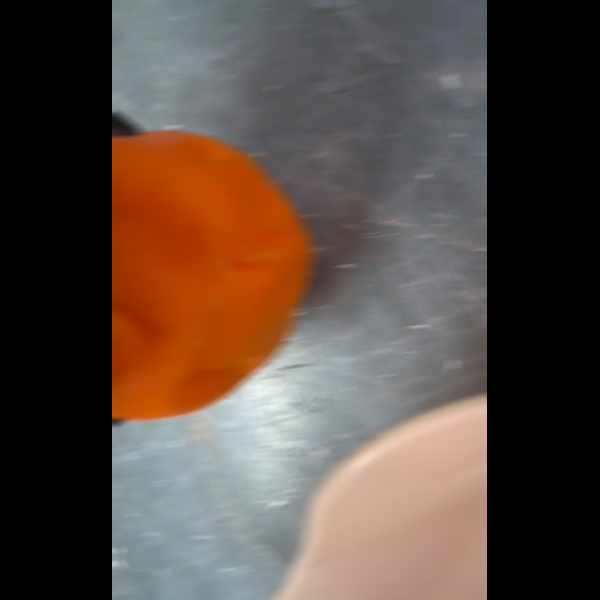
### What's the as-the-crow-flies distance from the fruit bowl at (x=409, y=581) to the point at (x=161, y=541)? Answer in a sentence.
The vector from the fruit bowl at (x=409, y=581) to the point at (x=161, y=541) has a length of 10.1 cm.

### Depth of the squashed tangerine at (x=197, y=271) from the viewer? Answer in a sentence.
Measured from the camera, the squashed tangerine at (x=197, y=271) is 7.4 cm away.

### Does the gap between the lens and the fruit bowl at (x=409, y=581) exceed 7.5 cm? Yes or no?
yes

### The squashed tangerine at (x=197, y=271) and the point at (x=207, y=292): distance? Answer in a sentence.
The point at (x=207, y=292) lies at a distance from the squashed tangerine at (x=197, y=271) of about 0.4 cm.

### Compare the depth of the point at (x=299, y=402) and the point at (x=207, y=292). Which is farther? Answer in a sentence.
Of the point at (x=299, y=402) and the point at (x=207, y=292), the one with the larger depth is the point at (x=299, y=402).

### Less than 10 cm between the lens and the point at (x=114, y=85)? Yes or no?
no

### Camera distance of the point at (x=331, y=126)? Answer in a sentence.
From where the picture was taken, the point at (x=331, y=126) is about 12.5 cm away.

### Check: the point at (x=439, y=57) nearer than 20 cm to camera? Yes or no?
yes

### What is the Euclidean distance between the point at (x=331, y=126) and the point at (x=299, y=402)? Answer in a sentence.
Measured in 3D, the distance from the point at (x=331, y=126) to the point at (x=299, y=402) is 9.3 cm.

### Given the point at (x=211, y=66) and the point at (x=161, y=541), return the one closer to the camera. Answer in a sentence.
Between the point at (x=211, y=66) and the point at (x=161, y=541), the lens is nearest to the point at (x=211, y=66).

